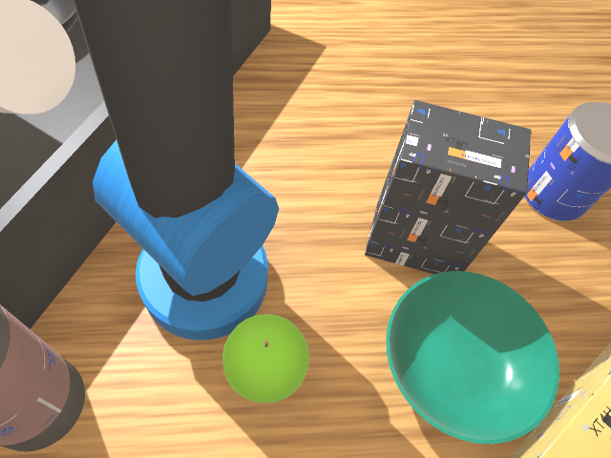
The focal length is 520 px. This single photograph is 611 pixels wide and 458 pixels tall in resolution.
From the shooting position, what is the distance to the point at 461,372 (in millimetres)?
466

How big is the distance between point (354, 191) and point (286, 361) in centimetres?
22.3

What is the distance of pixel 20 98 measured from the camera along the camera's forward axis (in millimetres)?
411

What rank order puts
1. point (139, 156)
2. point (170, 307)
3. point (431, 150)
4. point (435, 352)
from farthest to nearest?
point (435, 352), point (170, 307), point (431, 150), point (139, 156)

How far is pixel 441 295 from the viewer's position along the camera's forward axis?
48.3cm

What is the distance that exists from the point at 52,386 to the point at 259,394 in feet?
0.487

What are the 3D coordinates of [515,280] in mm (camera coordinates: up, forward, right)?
(-51, 521, 210)

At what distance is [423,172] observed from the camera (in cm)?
39.0

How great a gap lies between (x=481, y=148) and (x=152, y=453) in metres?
0.354

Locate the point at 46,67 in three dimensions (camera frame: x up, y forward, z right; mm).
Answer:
(132, 424, -211)

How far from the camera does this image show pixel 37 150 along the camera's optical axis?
0.553 meters

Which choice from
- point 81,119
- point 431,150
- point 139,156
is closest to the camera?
point 139,156

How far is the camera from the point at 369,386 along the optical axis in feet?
1.502

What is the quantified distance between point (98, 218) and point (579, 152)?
0.450 metres

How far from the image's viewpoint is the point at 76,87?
0.600 m

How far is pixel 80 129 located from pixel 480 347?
398 millimetres

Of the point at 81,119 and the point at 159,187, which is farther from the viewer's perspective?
the point at 81,119

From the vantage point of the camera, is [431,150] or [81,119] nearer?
[431,150]

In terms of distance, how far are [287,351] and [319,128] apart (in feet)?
0.948

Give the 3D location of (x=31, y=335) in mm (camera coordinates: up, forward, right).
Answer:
(-71, 348, -183)

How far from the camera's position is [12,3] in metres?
0.396

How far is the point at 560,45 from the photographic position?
0.701 m
